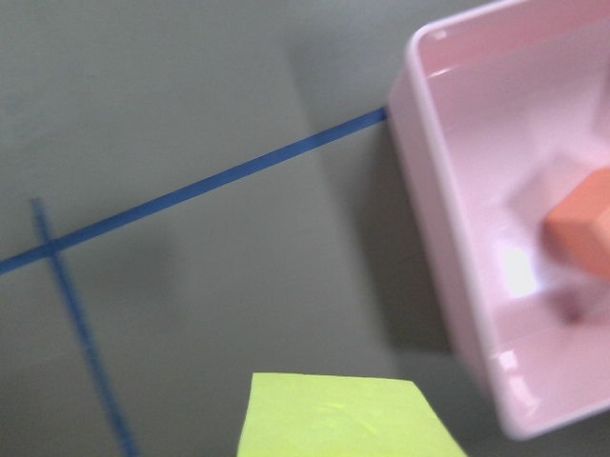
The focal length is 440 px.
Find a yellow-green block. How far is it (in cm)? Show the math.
Location: (276, 430)
Endpoints: (247, 415), (436, 415)
Apparent size = 436 − 247 = 189 px
Real size ≈ 6.1 cm
Depth = focal length × real size ÷ apparent size = 440 × 6.1 ÷ 189 = 14.2 cm
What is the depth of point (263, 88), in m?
0.346
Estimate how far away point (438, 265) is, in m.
0.340
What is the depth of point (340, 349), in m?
0.357
